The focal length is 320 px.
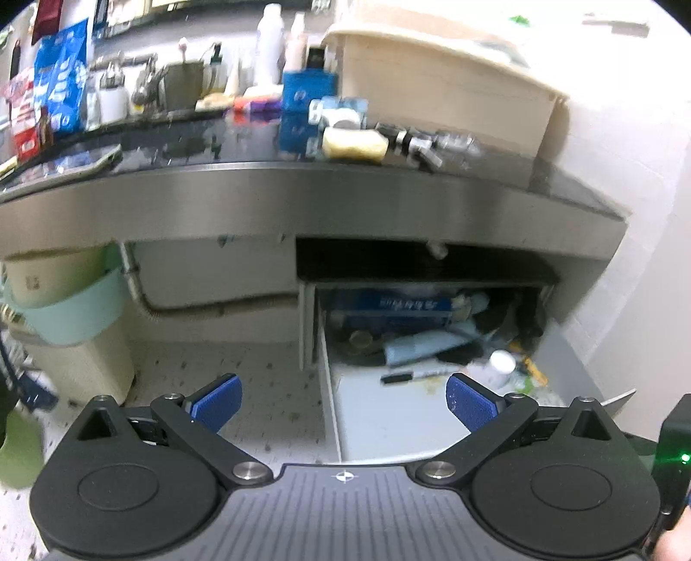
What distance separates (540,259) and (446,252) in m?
0.24

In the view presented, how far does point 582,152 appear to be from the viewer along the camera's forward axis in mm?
416

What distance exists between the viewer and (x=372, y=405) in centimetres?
44.7

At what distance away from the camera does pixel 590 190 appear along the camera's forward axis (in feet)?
1.36

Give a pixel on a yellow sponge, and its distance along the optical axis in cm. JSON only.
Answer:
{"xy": [354, 145], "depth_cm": 26.2}

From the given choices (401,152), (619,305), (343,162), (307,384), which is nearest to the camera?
(343,162)

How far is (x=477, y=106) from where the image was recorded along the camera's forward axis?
42.1cm

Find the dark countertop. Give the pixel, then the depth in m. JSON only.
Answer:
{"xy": [182, 147], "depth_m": 0.284}

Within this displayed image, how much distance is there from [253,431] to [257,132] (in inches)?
30.50

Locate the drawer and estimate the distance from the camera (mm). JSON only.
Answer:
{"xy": [380, 414], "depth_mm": 437}

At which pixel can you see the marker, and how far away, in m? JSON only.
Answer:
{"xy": [415, 376], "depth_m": 0.491}

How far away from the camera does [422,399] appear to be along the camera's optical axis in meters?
0.46

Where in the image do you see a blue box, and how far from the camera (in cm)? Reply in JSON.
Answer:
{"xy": [307, 95], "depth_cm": 46.6}

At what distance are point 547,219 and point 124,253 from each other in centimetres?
70.7

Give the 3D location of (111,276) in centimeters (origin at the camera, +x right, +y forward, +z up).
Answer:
(-48.1, 53.0, 5.1)

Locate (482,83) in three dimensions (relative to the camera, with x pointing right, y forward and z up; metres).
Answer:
(0.213, 0.389, 0.343)

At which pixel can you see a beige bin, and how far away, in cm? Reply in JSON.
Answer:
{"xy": [436, 86], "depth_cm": 39.7}

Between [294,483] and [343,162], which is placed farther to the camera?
[343,162]

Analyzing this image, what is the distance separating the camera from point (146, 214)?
0.836 ft

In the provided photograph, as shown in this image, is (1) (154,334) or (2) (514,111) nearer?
(2) (514,111)

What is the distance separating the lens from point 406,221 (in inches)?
12.02

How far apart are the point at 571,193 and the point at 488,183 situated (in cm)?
17.6

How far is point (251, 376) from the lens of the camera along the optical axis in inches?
39.02
